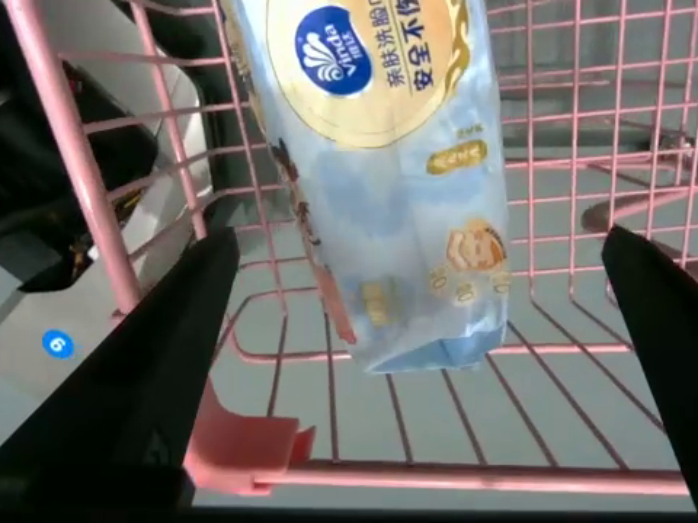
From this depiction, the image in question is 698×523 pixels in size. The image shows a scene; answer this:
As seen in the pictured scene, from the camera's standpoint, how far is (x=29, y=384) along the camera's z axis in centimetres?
81.1

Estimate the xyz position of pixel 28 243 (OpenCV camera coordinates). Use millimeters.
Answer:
(-551, -31, 850)

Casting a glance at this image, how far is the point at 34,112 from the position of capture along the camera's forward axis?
2.189 ft

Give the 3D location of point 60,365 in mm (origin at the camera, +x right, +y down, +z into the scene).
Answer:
(-468, 169, 799)

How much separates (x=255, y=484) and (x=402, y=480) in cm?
5.7

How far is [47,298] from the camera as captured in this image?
0.764m

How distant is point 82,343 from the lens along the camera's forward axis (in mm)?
785

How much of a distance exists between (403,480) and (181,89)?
0.601 meters

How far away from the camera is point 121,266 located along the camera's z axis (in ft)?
0.569

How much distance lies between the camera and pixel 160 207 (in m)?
0.652

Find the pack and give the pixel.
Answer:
(383, 173)

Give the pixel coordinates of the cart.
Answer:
[500,472]

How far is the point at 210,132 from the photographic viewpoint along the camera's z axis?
681mm

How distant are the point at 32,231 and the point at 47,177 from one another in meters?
0.170

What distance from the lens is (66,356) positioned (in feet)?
2.608
